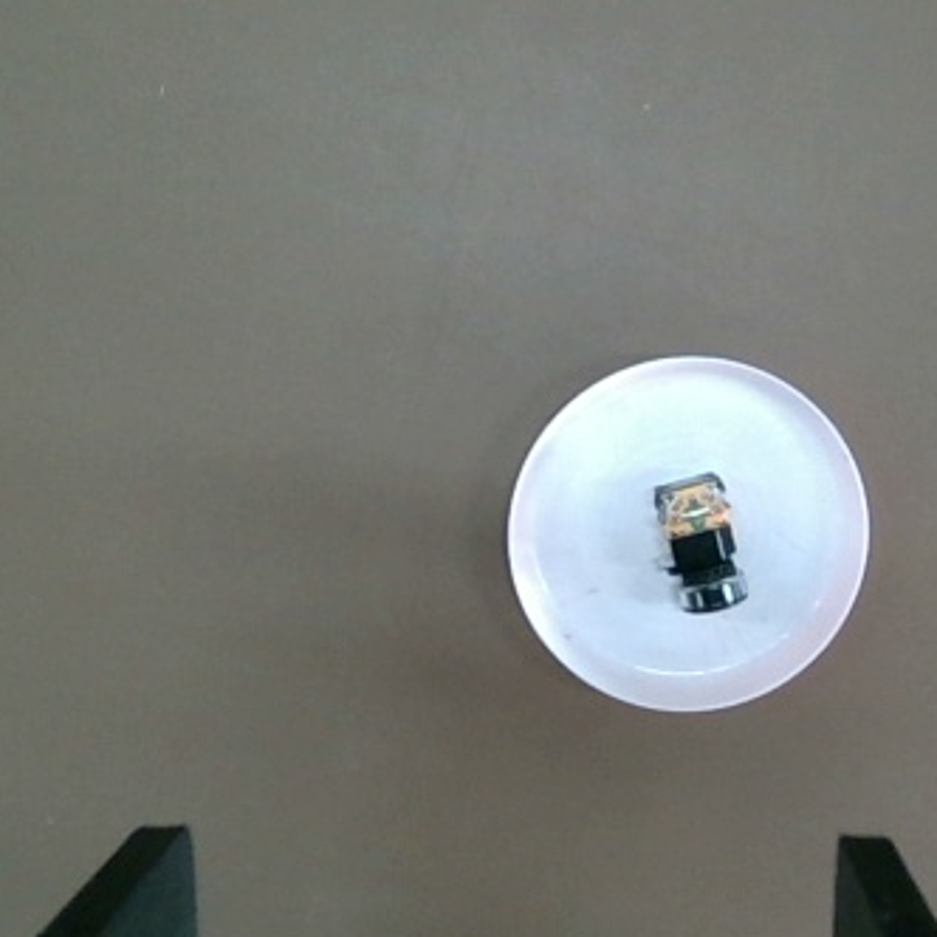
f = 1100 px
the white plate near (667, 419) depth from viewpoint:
56 cm
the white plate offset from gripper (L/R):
5 cm to the right
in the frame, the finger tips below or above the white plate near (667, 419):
below
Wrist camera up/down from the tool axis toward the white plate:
up
